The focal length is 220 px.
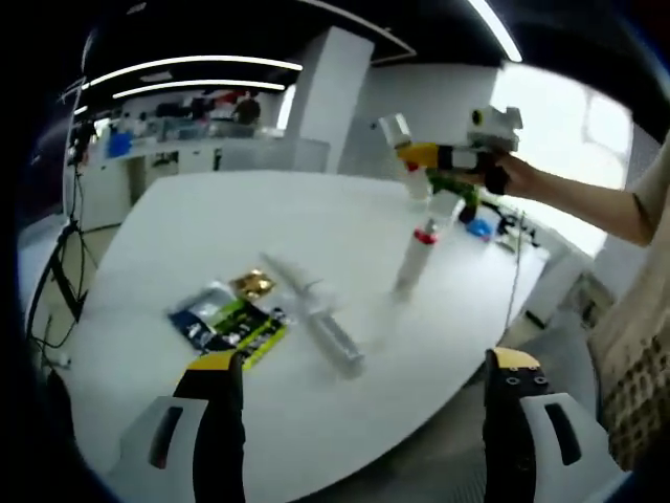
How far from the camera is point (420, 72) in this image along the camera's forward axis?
84.35 inches

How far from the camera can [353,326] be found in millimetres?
319

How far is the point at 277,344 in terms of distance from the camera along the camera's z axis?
0.846 feet

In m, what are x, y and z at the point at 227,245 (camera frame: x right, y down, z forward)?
(-0.266, -0.026, 0.407)

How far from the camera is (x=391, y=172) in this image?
9.480ft

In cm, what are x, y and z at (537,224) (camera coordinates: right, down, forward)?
(168.3, -31.0, 153.1)

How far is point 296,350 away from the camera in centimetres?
25.8

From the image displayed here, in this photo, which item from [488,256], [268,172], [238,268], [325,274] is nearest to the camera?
[238,268]

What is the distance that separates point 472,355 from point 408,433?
18.5 centimetres

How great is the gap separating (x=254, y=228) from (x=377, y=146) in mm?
2956

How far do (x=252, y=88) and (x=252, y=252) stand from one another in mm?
5241

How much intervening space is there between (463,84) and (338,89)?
1543 mm

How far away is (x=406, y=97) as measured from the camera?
2419 millimetres

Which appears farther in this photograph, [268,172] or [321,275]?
[268,172]

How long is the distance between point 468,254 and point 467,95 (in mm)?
2382

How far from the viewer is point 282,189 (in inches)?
31.50

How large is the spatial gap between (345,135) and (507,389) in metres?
3.16

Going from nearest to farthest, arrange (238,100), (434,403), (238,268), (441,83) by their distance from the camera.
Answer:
(434,403)
(238,268)
(441,83)
(238,100)

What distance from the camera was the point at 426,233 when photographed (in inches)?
13.49

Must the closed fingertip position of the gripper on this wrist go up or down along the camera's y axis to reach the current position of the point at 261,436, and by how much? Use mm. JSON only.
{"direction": "down", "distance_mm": 125}

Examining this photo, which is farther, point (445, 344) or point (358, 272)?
point (358, 272)

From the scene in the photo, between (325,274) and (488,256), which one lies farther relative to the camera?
(488,256)

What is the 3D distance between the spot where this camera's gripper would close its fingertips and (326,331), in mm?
159

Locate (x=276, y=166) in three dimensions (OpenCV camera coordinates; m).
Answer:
(-0.507, -0.592, 1.279)

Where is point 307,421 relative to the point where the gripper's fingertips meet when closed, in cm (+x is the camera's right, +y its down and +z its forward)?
(-4.8, 12.0, 5.8)

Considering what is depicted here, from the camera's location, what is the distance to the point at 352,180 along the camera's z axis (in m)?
1.22

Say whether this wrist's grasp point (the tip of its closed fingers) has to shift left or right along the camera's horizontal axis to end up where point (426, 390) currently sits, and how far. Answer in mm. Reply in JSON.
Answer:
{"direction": "right", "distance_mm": 95}
